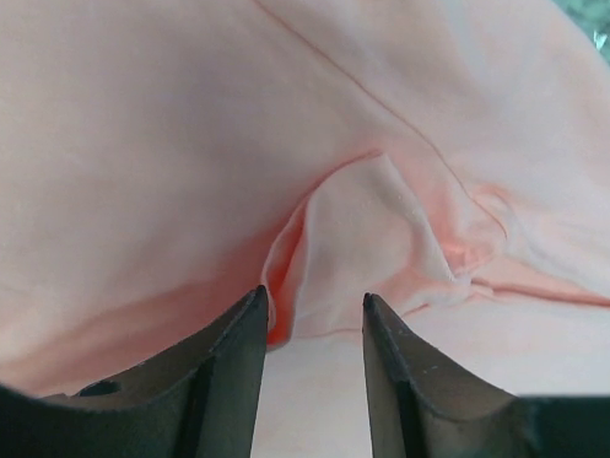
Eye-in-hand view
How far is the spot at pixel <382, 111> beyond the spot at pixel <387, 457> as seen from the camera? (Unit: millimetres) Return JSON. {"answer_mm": 87}
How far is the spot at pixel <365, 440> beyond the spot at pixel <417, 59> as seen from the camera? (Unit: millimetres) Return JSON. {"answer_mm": 89}
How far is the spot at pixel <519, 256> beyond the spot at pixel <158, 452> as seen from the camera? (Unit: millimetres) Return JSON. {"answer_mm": 164}
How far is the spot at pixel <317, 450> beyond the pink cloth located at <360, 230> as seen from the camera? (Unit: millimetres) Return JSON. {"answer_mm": 58}
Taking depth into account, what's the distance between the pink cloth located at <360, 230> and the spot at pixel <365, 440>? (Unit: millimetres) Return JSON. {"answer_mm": 132}
